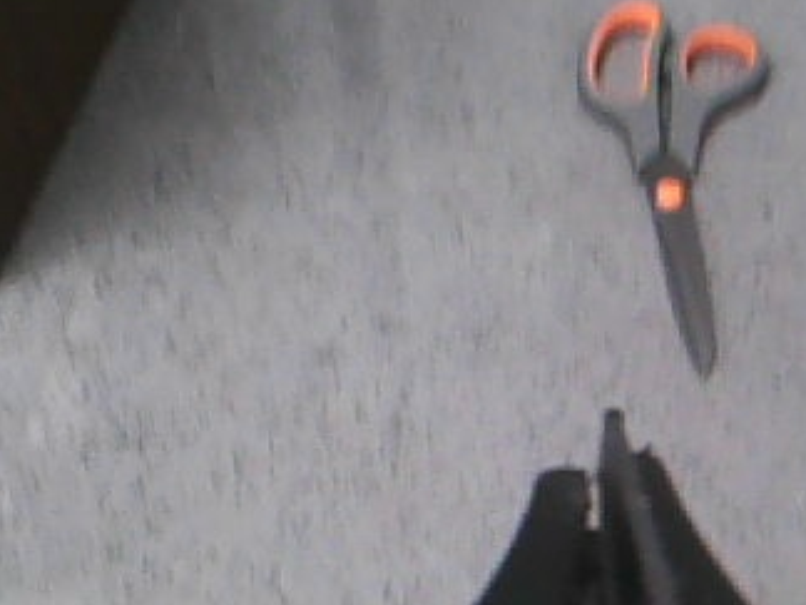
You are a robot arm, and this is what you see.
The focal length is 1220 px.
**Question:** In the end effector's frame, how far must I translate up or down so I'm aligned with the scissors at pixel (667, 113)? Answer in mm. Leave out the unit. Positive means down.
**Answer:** +58

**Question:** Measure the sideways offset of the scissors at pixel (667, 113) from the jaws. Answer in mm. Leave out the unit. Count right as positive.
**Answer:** +27

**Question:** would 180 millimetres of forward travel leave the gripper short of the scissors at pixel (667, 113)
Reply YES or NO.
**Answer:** YES

